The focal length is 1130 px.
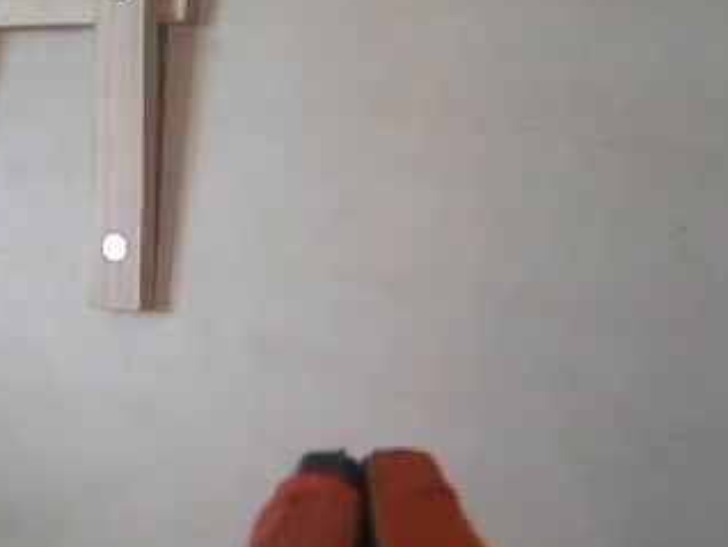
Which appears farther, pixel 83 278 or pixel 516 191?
pixel 83 278

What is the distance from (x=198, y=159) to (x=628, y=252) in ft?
0.404

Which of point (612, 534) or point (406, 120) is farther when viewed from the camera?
point (406, 120)

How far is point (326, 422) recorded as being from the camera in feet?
0.955

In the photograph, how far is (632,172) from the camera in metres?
0.261

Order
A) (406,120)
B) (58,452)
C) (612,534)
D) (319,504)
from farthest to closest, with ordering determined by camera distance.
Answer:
(58,452) → (406,120) → (612,534) → (319,504)

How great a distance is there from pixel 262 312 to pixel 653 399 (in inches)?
4.13

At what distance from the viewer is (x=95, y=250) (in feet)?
1.034

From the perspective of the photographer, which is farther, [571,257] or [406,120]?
[406,120]

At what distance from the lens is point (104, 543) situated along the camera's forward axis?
1.042 ft

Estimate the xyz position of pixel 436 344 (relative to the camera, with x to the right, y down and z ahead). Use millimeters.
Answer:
(18, 18, 280)

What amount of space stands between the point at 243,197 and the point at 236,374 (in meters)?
0.048

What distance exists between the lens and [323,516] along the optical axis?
10.0 cm

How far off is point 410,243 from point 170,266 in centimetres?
7.3

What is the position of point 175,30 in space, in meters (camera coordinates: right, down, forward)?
(-0.054, -0.069, 0.321)

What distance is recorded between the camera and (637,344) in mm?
258

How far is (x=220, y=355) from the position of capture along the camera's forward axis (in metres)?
0.306

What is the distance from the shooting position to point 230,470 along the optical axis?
302 millimetres

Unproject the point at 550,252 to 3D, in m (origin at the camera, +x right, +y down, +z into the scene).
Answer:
(0.045, -0.005, 0.269)

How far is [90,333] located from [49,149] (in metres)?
0.057

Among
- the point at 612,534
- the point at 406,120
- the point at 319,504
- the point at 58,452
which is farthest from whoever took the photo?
the point at 58,452

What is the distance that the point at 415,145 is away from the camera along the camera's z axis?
28.6 centimetres
